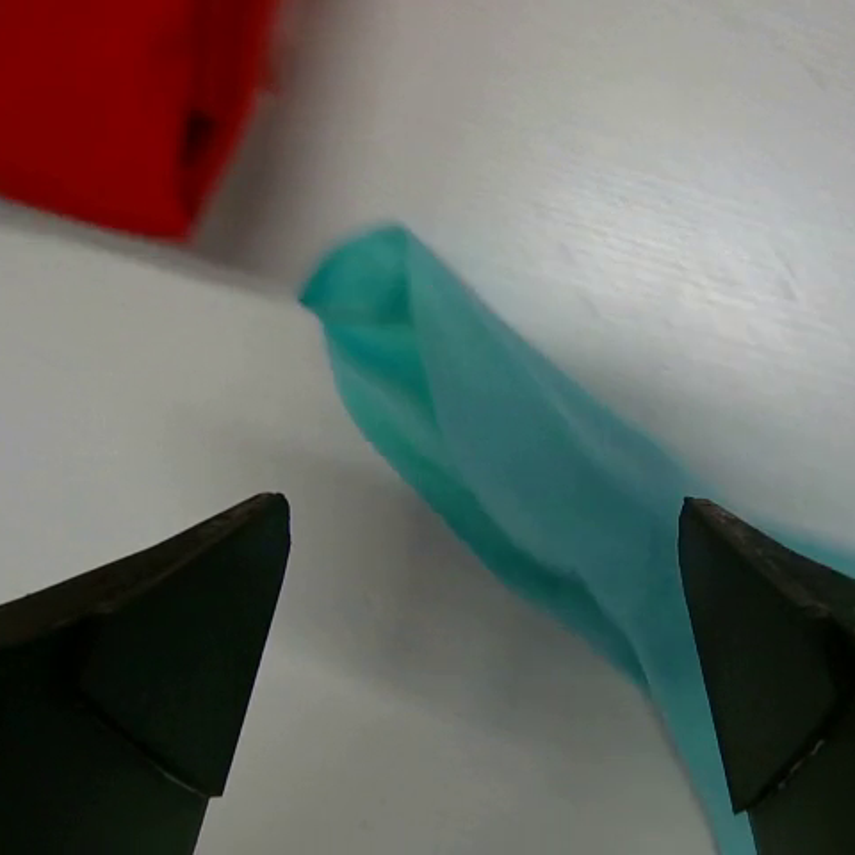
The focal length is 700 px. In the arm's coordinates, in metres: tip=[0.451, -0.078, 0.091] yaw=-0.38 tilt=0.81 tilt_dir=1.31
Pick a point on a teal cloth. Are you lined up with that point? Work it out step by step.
Teal cloth: at (560, 494)
Spot straight below the gripper: (518, 467)
Error right in the picture ≈ 0.013 m
Error up in the picture ≈ -0.009 m
Picture right, in the arm's axes = (cos(yaw), sin(yaw)) = (cos(-0.38), sin(-0.38)) = (0.929, -0.371)
Picture up, in the arm's axes = (-sin(yaw), cos(yaw)) = (0.371, 0.929)
Move = error right × picture right + error up × picture up = 0.013 × (0.929, -0.371) + (-0.009) × (0.371, 0.929) = (0.009, -0.013) m
Target = tip + move = (0.451, -0.078) + (0.009, -0.013) = (0.460, -0.091) m
Length of the move = √(0.009² + (-0.013)²) = 0.016 m
Lined up (within 0.02 m)? 0.016 < 0.02, so yes
